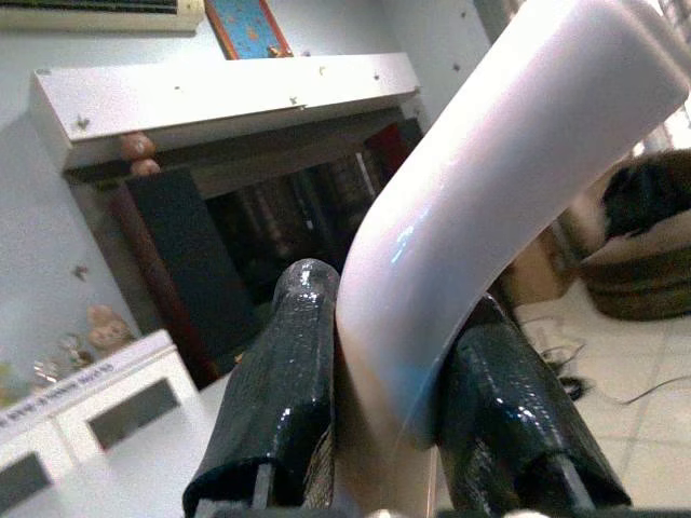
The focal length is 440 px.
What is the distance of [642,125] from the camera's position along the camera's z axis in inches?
2.50

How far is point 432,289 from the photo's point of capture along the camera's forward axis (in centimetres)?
6.4

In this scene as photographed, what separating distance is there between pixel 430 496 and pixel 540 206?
0.056 meters

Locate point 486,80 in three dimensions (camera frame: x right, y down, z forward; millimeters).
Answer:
(20, -25, 62)

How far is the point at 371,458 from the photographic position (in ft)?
0.238

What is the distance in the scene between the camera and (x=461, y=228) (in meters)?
0.062

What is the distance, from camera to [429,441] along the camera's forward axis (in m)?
0.073

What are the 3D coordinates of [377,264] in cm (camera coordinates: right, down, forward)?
(0.5, 0.2, 6.7)

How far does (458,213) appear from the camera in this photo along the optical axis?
0.062 m

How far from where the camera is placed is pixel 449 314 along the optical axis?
65 millimetres

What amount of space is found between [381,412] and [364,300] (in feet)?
0.060

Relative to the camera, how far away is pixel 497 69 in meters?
0.062

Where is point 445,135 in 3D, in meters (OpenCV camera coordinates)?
(0.015, -0.018, 0.065)

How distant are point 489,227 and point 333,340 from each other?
31mm

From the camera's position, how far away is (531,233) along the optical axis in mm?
67

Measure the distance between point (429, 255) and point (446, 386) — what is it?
0.069 ft

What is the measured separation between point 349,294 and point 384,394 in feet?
0.055
